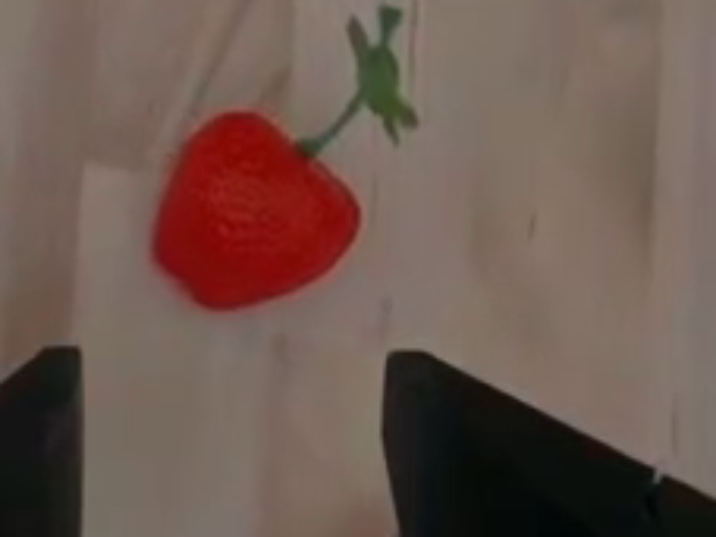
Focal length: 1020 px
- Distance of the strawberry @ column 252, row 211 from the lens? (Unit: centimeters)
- about 20.6cm
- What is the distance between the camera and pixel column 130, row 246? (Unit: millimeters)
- about 227mm
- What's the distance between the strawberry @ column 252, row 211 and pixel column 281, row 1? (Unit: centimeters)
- about 6.2cm
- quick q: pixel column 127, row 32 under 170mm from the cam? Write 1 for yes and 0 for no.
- 0
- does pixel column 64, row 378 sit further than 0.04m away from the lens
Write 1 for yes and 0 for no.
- 1
